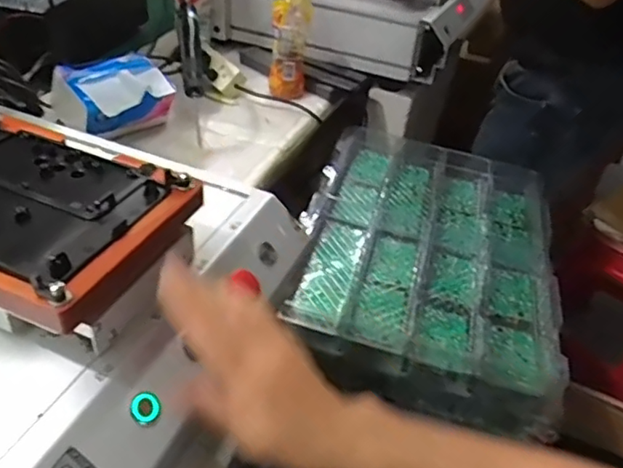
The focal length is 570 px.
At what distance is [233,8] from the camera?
115.5 centimetres

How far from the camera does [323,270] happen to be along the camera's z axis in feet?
2.554

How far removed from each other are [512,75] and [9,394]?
3.012 feet

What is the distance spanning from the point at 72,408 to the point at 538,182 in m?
0.826

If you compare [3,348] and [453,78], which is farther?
[453,78]

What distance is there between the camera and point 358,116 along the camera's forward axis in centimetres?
104.4

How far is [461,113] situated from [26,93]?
1.252 meters

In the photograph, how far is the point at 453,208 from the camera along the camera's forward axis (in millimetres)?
936

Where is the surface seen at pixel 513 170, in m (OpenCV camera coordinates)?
(0.344, -0.108, 0.964)

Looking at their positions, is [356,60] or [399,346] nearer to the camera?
[399,346]

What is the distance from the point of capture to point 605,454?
42.09 inches

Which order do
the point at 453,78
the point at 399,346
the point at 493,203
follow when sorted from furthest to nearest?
the point at 453,78, the point at 493,203, the point at 399,346

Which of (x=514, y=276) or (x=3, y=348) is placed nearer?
(x=3, y=348)

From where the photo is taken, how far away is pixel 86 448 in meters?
0.350

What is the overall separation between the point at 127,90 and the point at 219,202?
389 mm

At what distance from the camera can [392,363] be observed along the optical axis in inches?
27.54

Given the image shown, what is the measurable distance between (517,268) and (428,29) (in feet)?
1.431

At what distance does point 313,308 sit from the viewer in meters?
0.728

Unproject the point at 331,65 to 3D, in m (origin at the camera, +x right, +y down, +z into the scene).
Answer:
(0.038, -0.317, 1.058)

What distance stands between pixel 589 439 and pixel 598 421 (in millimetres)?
56

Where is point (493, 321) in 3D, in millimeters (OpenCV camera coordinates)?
(239, 113, 749)

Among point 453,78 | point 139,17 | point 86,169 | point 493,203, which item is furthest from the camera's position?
point 453,78

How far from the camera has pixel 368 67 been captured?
1.063 m
